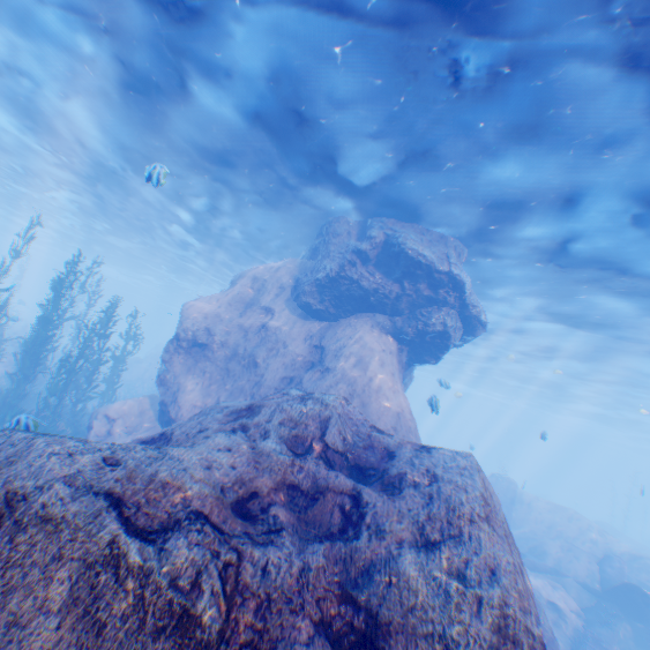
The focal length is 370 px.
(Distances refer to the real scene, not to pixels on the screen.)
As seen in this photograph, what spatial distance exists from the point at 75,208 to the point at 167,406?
23.3m

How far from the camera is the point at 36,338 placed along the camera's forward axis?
47.7ft

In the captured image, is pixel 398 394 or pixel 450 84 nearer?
pixel 450 84

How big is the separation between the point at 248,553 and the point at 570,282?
1615 centimetres

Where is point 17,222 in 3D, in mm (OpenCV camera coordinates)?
(-35309, -11875, 41048)

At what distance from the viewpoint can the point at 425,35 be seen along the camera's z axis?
23.2 feet

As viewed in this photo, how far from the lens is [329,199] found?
1445 cm

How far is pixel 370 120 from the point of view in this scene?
971cm

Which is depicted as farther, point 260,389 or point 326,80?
point 260,389

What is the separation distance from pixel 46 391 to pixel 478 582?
22.7 m

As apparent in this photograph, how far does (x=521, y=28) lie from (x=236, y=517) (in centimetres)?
907

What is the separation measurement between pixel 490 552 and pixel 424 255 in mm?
9629

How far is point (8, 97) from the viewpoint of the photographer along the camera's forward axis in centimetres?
1419

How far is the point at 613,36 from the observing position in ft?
20.4

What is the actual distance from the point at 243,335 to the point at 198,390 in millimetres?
2646

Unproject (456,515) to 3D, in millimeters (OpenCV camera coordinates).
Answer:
(1720, 2487, 5000)

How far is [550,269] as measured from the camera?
14677 mm

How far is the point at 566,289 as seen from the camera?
1591 cm

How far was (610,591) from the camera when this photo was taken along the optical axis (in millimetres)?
16669

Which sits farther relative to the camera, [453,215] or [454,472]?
[453,215]

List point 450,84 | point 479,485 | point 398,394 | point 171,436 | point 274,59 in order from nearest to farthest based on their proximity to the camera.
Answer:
1. point 479,485
2. point 171,436
3. point 450,84
4. point 274,59
5. point 398,394

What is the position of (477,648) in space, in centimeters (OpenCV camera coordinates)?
(148, 313, 376)

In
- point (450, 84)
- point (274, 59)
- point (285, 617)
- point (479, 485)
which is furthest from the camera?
point (274, 59)
